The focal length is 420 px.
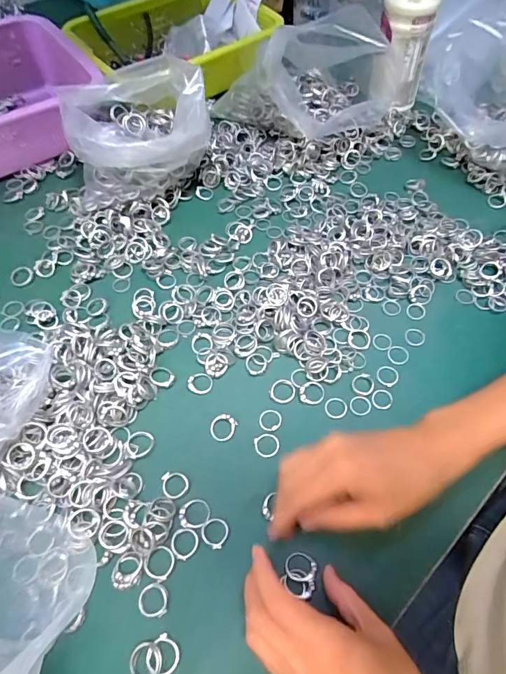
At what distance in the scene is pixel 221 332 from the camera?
42.0 cm

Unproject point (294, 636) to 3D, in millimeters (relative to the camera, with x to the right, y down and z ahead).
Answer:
(25, 172, 236)

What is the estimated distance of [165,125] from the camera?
506mm

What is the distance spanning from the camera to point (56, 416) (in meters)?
0.360

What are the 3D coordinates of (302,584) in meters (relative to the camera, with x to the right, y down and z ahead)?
(0.036, 0.177, 0.294)

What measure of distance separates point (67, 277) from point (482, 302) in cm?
43.9

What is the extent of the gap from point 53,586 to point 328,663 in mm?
203

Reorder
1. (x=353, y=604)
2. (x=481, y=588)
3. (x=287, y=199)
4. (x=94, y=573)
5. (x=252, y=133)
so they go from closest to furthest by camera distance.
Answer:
(x=353, y=604), (x=94, y=573), (x=481, y=588), (x=287, y=199), (x=252, y=133)

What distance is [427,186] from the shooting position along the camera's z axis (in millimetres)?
523

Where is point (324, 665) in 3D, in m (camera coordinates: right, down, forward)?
(0.040, 0.183, 0.226)

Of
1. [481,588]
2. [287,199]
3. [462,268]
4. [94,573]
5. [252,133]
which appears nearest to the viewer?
[94,573]

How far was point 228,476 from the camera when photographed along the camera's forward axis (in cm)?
34.5

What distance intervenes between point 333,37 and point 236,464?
49.8 centimetres

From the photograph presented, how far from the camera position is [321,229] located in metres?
0.487

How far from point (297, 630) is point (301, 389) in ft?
0.622

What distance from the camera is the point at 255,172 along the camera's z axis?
1.788 ft

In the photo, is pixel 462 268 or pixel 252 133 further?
pixel 252 133

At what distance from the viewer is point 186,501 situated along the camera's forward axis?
334 millimetres

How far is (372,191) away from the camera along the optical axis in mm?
518

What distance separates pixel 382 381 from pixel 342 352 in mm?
46

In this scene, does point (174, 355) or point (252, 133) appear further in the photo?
point (252, 133)

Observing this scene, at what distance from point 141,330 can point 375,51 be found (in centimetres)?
42.6

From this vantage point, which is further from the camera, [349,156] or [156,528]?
[349,156]
